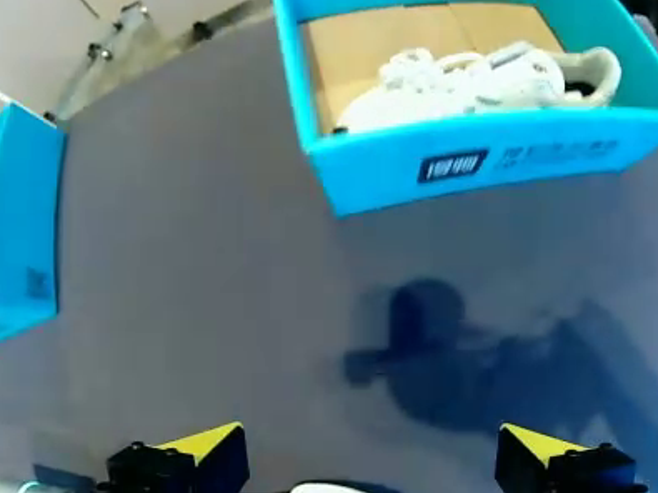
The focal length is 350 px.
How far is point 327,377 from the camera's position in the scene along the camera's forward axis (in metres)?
0.314

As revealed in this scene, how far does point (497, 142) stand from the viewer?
236mm

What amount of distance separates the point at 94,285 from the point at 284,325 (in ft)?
0.877

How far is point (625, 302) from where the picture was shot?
0.283 meters

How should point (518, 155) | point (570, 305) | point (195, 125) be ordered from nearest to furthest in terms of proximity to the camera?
point (518, 155) < point (570, 305) < point (195, 125)

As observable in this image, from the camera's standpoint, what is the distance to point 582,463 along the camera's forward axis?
52mm

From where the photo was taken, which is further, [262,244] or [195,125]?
[195,125]

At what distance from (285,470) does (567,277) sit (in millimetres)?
354

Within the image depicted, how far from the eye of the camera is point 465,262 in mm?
319

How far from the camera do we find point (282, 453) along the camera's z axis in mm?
303

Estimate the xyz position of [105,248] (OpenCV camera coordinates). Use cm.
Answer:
(-28.7, -0.9, 38.5)

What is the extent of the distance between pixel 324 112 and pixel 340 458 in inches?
14.23

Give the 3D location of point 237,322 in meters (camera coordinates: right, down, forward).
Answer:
(-0.093, 0.073, 0.338)

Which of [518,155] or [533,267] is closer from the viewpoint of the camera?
[518,155]

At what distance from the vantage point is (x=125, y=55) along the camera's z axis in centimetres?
158.8

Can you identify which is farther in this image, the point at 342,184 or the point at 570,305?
the point at 570,305

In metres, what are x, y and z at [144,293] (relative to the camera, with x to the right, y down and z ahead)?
(-0.214, 0.046, 0.362)

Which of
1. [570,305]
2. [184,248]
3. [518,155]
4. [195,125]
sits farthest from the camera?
[195,125]

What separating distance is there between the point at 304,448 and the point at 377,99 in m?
0.338

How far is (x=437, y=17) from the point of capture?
1.276 feet

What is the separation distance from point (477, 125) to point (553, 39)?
0.350m

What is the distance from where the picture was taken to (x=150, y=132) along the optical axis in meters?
0.413

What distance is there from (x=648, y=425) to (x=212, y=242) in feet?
1.817
